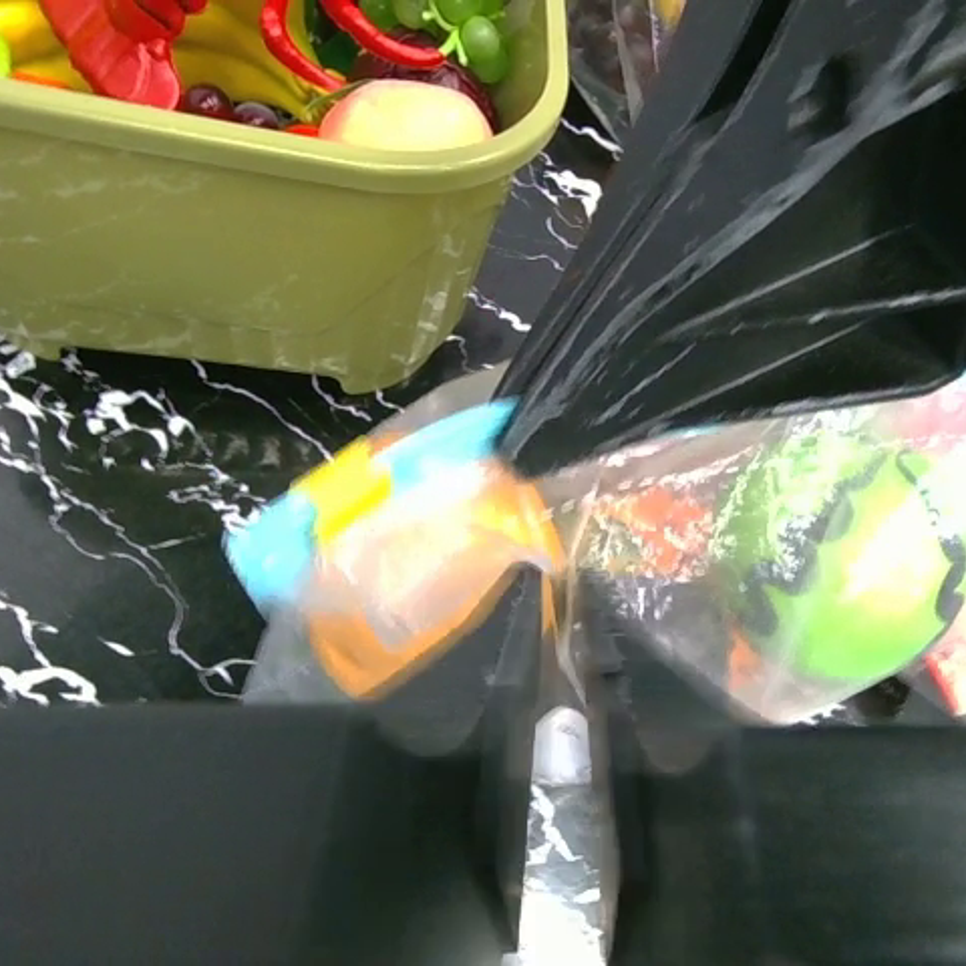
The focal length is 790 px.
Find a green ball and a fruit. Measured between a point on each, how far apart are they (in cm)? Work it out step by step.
Green ball: pixel (852, 608), depth ≈ 20.1 cm
Fruit: pixel (395, 115), depth ≈ 29.1 cm
Difference in the image plane ≈ 21.9 cm
Depth difference = 29.1 − 20.1 = 9.0 cm
Distance = √(difference in the image plane² + depth difference²) = √(21.9² + 9.0²) = 23.7 cm
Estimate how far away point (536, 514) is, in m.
0.143
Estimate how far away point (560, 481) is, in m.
0.150
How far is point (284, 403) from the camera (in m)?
0.389
